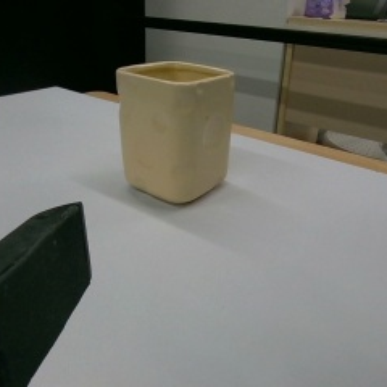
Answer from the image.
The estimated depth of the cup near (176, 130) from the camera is 27.3 centimetres.
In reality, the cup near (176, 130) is 9.5 centimetres wide.
